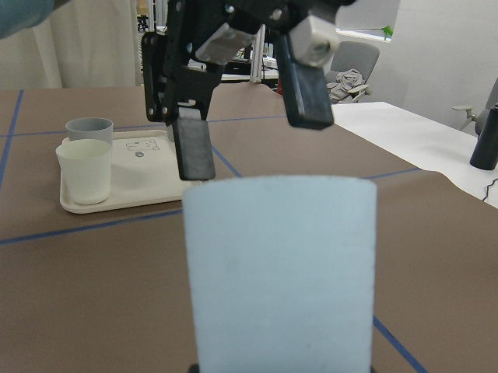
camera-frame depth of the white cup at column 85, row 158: 20 inches.
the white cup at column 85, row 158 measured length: 4 inches.
